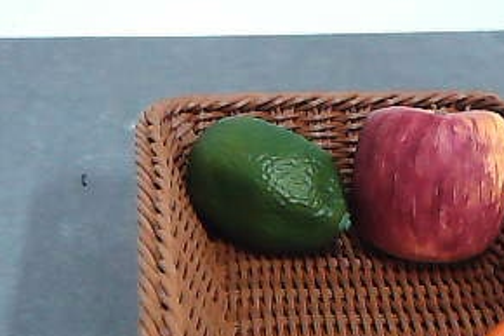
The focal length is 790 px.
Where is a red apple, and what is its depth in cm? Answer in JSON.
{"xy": [433, 173], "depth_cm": 33.3}
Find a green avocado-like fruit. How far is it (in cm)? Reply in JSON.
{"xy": [265, 185], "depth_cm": 34.9}
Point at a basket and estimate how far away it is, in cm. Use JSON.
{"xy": [225, 312], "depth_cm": 33.6}
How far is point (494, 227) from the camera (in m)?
0.348
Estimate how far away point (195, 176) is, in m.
0.370
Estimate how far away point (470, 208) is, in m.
0.337
